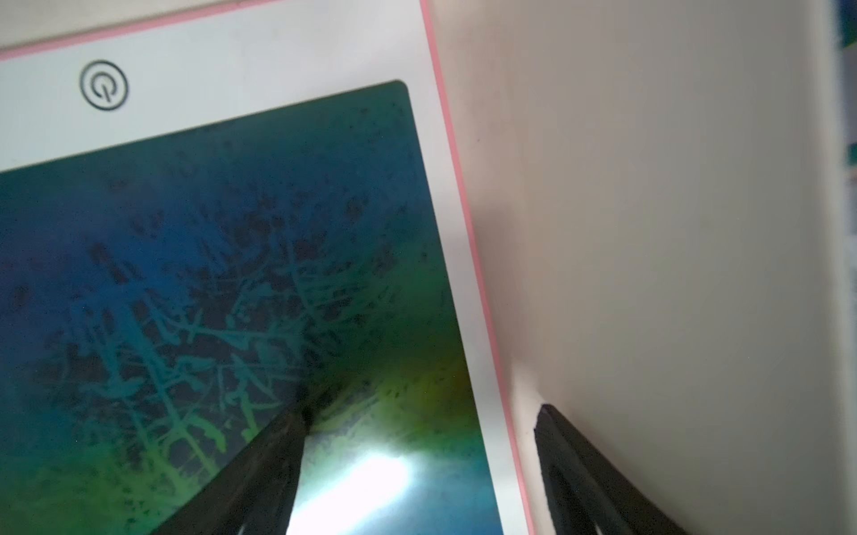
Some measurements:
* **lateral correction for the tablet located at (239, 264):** Left
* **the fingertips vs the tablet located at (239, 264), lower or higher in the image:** Lower
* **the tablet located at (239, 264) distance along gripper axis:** 2.4cm
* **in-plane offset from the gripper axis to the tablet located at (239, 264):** 6.1cm to the left / 4.3cm up
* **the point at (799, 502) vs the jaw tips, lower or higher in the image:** Lower
